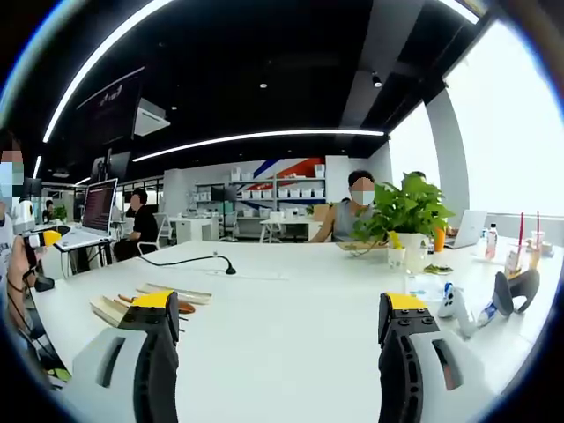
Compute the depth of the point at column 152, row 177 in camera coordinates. 5.13 m
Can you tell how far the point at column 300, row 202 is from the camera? 5.15 m
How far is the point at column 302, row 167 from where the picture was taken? 5.27 m
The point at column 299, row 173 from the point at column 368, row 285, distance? 4.99 m
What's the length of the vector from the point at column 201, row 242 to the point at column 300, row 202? 4.16 m
